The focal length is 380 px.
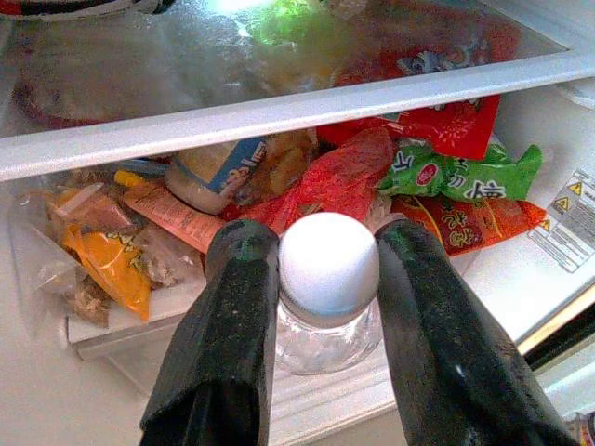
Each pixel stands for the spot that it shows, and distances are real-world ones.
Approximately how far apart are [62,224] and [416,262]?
35.5 centimetres

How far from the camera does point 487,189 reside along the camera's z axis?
0.408 m

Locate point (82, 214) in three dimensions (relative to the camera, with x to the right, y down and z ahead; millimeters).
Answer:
(-204, -7, 354)

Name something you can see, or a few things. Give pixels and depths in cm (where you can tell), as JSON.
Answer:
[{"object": "white-capped jar", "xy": [327, 274], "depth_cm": 9.1}, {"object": "bottom drawer", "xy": [139, 351]}]

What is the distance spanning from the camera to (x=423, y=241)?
0.085 metres

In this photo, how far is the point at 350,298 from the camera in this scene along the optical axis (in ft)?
0.291

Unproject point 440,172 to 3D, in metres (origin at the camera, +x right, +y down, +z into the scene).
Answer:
(0.152, -0.054, 0.414)

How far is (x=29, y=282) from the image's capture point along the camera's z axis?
1.019 feet

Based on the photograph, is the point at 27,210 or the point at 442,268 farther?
the point at 27,210

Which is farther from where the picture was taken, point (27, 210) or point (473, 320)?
point (27, 210)

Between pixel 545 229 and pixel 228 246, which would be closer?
pixel 228 246

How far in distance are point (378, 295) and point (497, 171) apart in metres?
0.360

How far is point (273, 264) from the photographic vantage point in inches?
3.29

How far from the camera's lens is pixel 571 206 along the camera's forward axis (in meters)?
0.440

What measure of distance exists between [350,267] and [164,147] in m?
0.198

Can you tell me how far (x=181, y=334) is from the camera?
64 millimetres

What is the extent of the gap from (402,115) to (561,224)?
249 millimetres

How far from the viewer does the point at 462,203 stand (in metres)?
0.452
